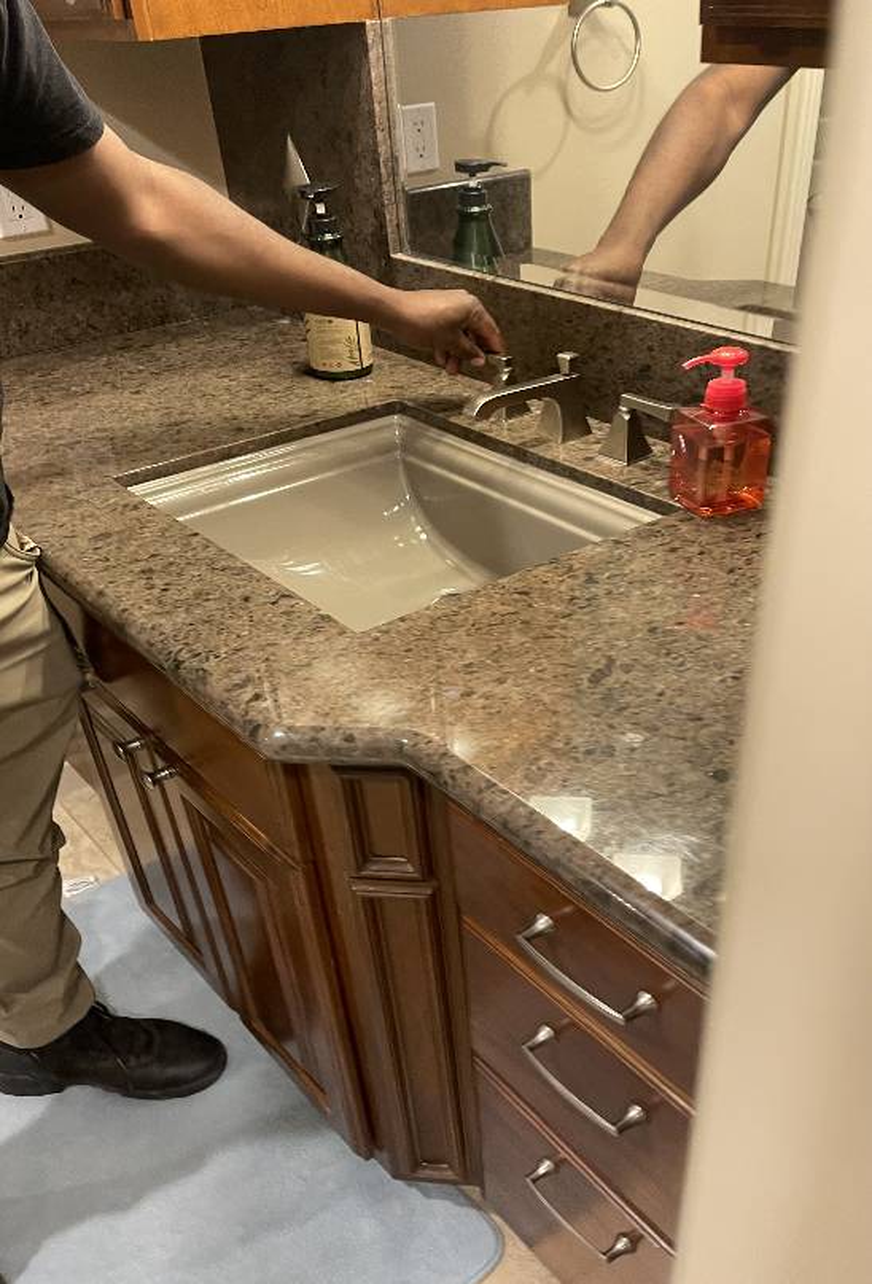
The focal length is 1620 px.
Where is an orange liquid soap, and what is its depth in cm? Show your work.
Pixel: (720, 444)
Endpoints: (715, 516), (726, 347)
Span in the image = √((726 − 715)² + (516 − 347)²) = 169 px
Real span ≈ 15.3 cm
Depth = focal length × real span / span in the image = 1620 × 15.3 / 169 = 146.7 cm
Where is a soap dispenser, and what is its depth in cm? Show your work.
Pixel: (331, 331)
Endpoints: (314, 183), (342, 377)
Span in the image = √((342 − 314)² + (377 − 183)²) = 196 px
Real span ≈ 22.4 cm
Depth = focal length × real span / span in the image = 1620 × 22.4 / 196 = 185.1 cm
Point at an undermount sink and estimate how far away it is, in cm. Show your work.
Pixel: (389, 514)
Endpoints: (136, 490), (651, 519)
Span in the image = √((651 − 136)² + (519 − 490)²) = 516 px
Real span ≈ 54.9 cm
Depth = focal length × real span / span in the image = 1620 × 54.9 / 516 = 172.4 cm
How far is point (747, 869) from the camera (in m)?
0.705
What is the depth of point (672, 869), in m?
1.115
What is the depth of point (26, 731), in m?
1.597
